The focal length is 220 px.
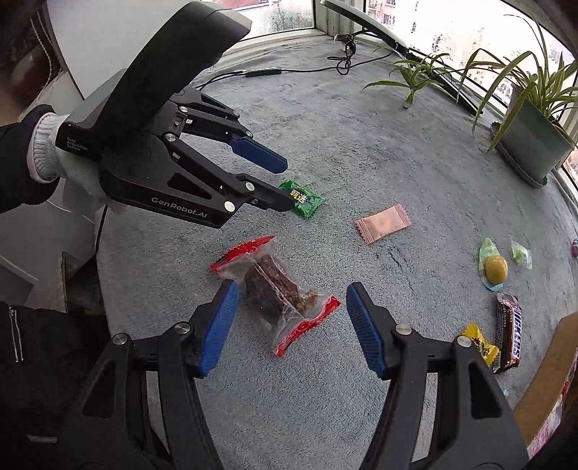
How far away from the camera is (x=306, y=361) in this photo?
133mm

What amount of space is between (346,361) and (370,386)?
27 mm

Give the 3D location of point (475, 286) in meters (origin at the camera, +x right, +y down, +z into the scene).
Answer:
(0.166, 0.052, 0.143)

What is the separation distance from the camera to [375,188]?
0.201 m

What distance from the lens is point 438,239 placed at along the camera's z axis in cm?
16.9

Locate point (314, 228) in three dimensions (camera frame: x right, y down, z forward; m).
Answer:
(0.020, 0.000, 0.184)

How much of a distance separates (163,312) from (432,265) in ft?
0.754

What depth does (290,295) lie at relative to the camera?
5.40 inches

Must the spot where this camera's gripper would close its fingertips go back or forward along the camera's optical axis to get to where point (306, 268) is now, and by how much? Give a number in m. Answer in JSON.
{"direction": "forward", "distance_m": 0.039}

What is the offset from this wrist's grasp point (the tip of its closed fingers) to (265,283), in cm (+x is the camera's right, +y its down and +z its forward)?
(-1.6, -0.2, 0.6)

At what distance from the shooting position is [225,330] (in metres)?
0.092

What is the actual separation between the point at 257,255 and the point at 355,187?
0.115 metres

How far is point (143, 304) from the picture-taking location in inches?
6.21

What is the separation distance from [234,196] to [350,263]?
10.0 centimetres

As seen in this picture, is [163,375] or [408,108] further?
[408,108]

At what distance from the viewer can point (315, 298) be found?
14.4 centimetres

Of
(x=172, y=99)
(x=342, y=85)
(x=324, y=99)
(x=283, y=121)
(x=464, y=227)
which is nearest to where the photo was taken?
(x=172, y=99)

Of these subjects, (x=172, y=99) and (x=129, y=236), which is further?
(x=129, y=236)

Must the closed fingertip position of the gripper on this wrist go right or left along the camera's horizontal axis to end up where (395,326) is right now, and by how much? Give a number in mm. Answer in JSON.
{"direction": "right", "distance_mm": 41}

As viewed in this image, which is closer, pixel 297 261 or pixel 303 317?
pixel 303 317

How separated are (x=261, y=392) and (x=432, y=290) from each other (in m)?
0.151

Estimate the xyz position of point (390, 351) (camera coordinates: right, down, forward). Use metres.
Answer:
(0.037, 0.045, 0.067)

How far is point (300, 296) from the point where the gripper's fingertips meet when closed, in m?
0.013

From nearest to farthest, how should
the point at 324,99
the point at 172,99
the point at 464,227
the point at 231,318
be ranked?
the point at 231,318
the point at 172,99
the point at 464,227
the point at 324,99

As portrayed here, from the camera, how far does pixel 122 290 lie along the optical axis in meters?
0.164

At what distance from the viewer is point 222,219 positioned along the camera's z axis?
123 mm

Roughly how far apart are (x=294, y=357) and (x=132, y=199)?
14.0 cm
